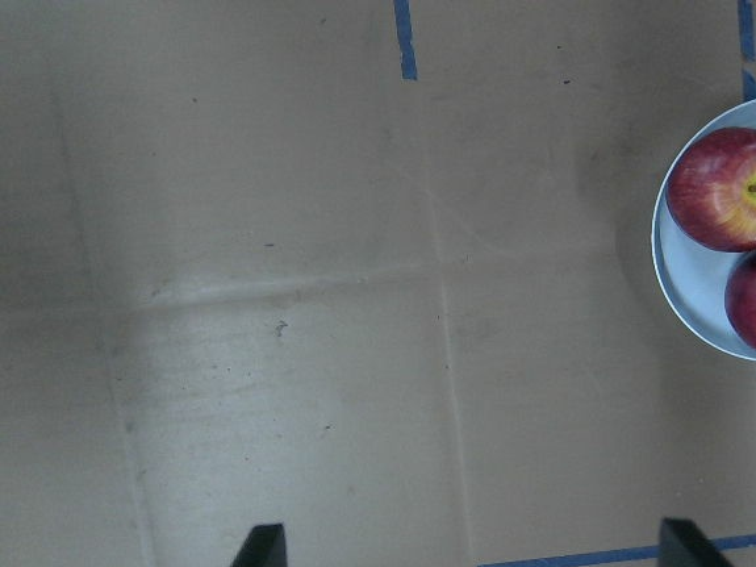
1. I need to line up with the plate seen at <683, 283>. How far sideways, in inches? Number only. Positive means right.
6.8
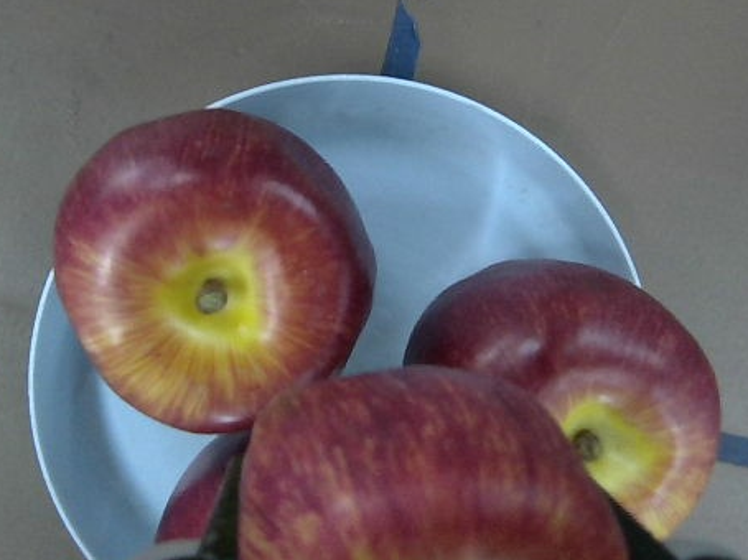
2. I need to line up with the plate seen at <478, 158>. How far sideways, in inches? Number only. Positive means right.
1.0
